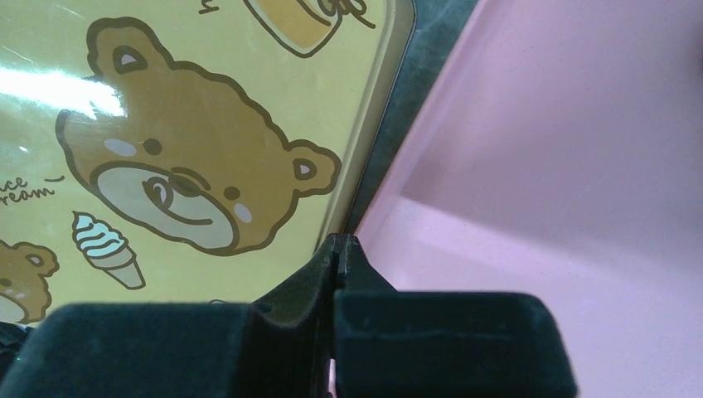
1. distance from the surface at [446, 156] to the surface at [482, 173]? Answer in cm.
I get 1.7 cm.
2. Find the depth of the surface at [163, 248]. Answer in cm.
Approximately 15.8 cm.
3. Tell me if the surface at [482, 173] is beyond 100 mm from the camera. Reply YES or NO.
YES
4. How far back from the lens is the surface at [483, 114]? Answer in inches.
I'd estimate 5.9 in.
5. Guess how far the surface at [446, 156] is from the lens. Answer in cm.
That's 16.2 cm.
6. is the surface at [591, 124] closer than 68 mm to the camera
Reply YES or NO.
NO
